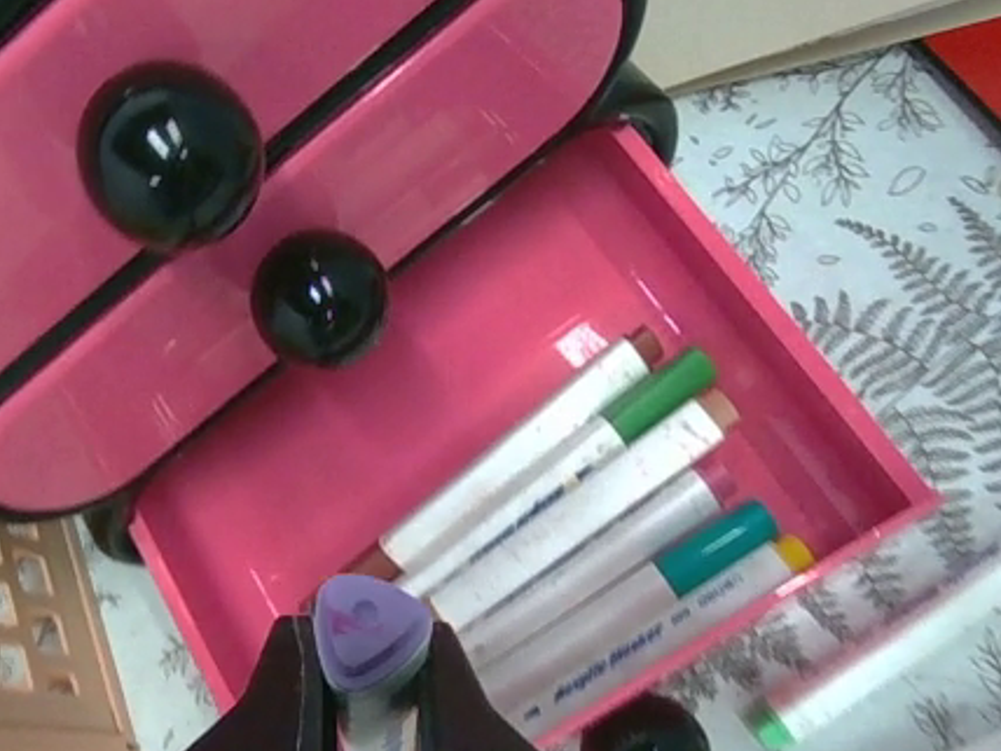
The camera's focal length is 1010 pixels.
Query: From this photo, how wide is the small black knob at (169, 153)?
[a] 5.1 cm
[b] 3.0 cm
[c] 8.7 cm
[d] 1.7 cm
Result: [b] 3.0 cm
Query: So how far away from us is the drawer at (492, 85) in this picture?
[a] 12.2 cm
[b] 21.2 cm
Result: [b] 21.2 cm
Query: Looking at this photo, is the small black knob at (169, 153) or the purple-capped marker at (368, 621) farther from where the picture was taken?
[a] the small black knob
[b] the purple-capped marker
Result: [a] the small black knob
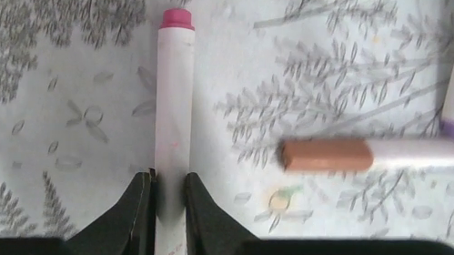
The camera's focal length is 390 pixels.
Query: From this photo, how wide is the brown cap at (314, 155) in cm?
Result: 1.2 cm
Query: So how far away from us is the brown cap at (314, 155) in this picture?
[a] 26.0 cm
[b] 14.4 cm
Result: [b] 14.4 cm
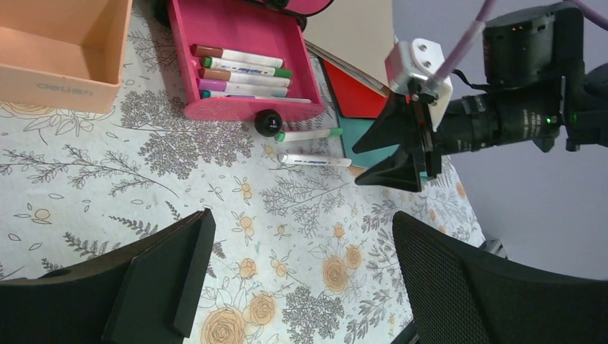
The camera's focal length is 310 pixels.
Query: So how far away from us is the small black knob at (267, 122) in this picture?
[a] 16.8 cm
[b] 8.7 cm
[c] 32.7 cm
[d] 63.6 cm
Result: [c] 32.7 cm
